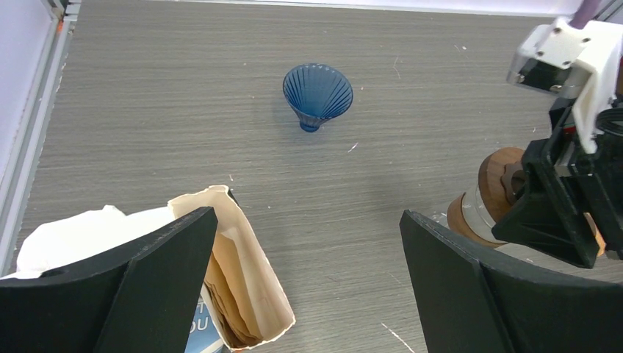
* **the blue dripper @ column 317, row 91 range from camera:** 462 millimetres
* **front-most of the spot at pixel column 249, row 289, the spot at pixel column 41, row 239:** the spot at pixel column 249, row 289
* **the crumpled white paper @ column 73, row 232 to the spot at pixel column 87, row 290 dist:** 365 millimetres
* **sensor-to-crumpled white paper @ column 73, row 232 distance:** 353 millimetres
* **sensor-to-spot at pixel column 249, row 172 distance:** 443 millimetres
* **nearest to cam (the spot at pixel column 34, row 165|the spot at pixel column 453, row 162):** the spot at pixel column 34, row 165
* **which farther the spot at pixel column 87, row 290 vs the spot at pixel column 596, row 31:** the spot at pixel column 596, row 31
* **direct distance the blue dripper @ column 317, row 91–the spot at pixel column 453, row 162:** 242 millimetres
